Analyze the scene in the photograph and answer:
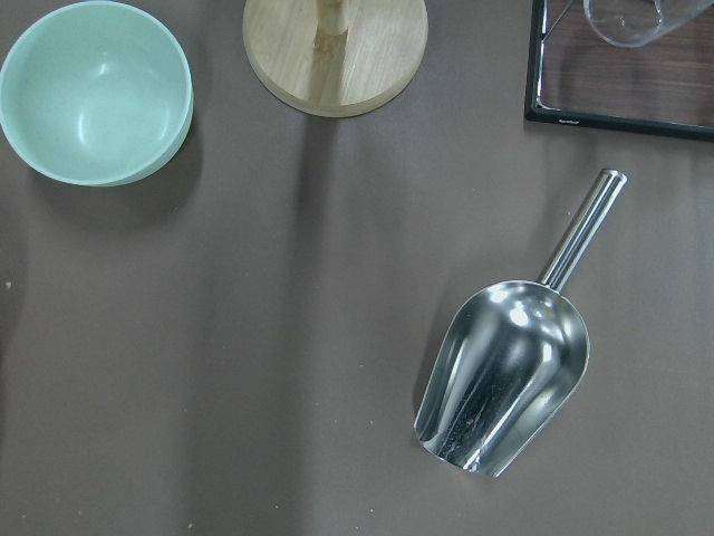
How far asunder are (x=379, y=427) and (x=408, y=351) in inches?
2.39

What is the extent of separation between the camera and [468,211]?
1.339ft

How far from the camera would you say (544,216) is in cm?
40.9

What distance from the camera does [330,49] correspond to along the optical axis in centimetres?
41.0

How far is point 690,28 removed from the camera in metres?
0.425

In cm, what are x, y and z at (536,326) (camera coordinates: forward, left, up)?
(36.0, -12.4, -4.2)

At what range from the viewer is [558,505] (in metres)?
0.383

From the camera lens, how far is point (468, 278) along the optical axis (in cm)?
40.2

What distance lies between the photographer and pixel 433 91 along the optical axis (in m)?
0.419

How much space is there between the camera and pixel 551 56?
420mm

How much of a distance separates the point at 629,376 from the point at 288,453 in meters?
0.266

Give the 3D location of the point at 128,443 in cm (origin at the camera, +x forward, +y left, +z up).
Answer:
(38.3, 17.1, -13.2)

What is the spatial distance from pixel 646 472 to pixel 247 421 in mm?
303

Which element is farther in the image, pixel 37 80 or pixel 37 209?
pixel 37 209

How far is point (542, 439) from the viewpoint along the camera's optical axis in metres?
0.388

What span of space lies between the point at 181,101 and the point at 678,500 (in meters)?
0.473

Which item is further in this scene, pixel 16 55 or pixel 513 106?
pixel 513 106

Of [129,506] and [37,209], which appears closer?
[129,506]

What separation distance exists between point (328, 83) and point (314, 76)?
0.013 metres

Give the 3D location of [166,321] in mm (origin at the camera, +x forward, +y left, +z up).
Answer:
(394, 146, -42)

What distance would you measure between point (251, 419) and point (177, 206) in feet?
0.571
